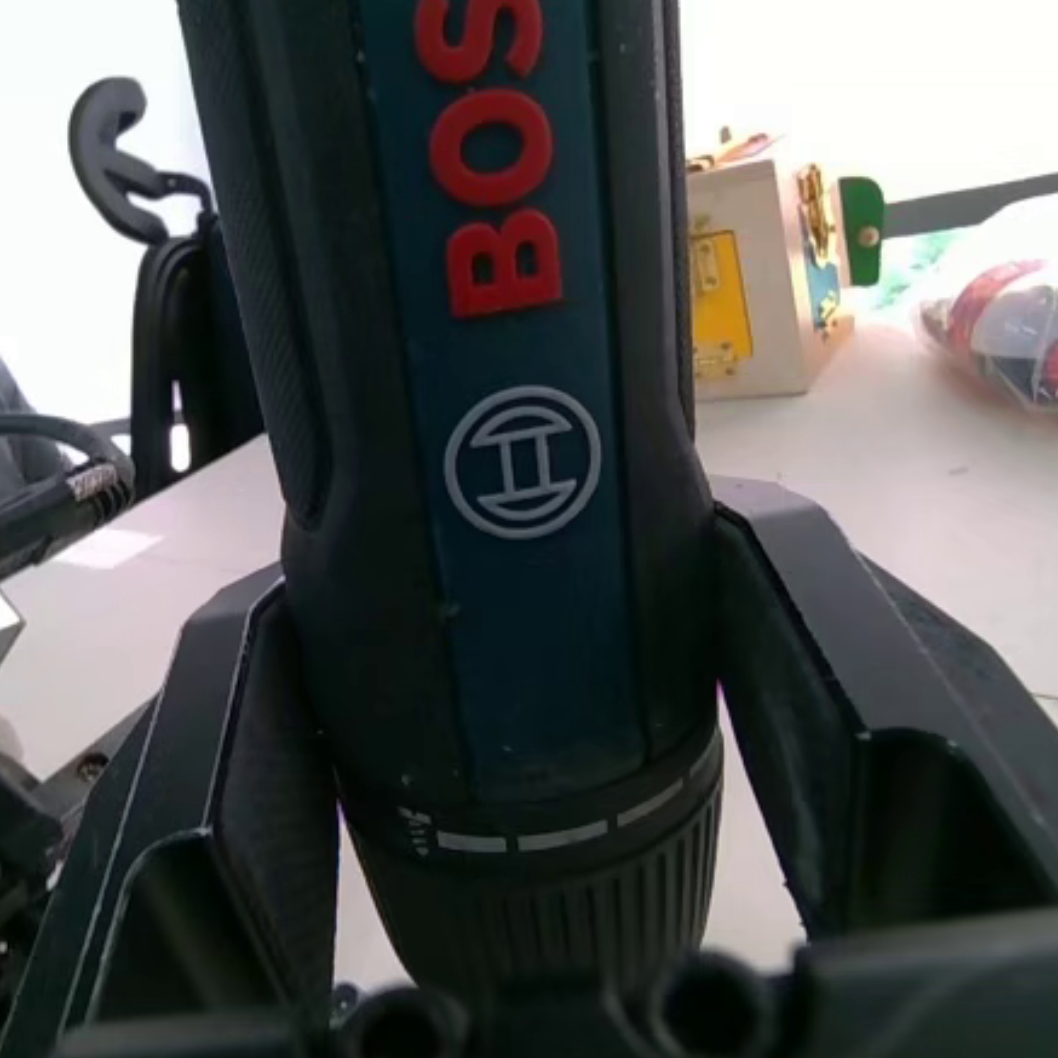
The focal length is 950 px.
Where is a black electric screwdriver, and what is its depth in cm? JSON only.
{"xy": [444, 124], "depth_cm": 5.9}
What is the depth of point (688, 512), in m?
0.08
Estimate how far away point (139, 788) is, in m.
0.06
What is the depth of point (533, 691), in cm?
7.5
